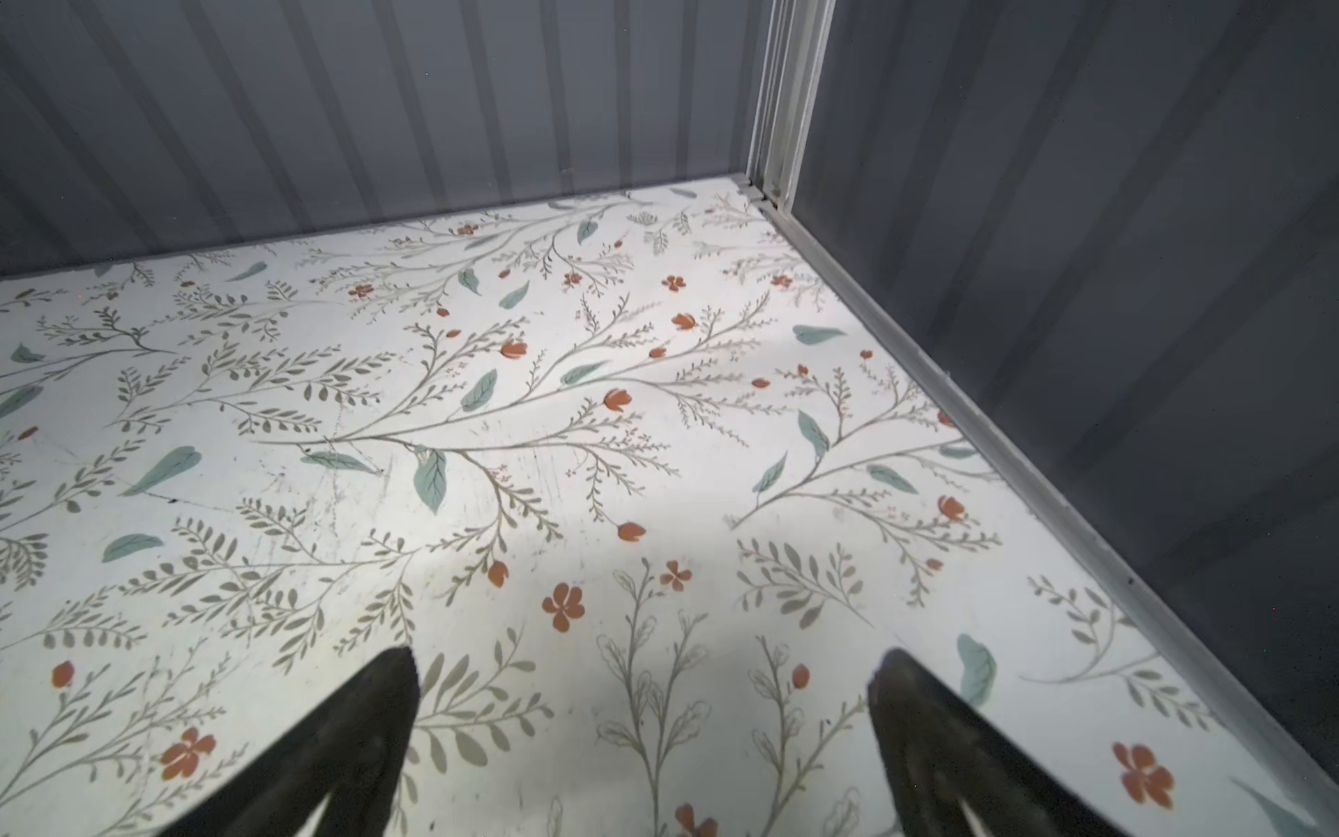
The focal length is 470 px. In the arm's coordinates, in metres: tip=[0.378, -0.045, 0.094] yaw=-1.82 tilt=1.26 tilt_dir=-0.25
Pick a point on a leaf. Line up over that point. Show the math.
Leaf: at (137, 542)
Where the gripper would land: (638, 765)
Offset right in the picture ~ -0.216 m
Offset up in the picture ~ 0.074 m
Picture right, in the arm's axes = (cos(yaw), sin(yaw)) = (cos(-1.82), sin(-1.82)) = (-0.247, -0.969)
Picture up, in the arm's axes = (-sin(yaw), cos(yaw)) = (0.969, -0.247)
Move = offset right * picture right + offset up * picture up = -0.216 * (-0.247, -0.969) + 0.074 * (0.969, -0.247) = (0.125, 0.191) m
Goal = tip + move = (0.378, -0.045) + (0.125, 0.191) = (0.503, 0.146) m
Length of the move = sqrt(0.125**2 + 0.191**2) = 0.228 m
Lined up before moving (within 0.02 m)? 0.228 >= 0.02, so no
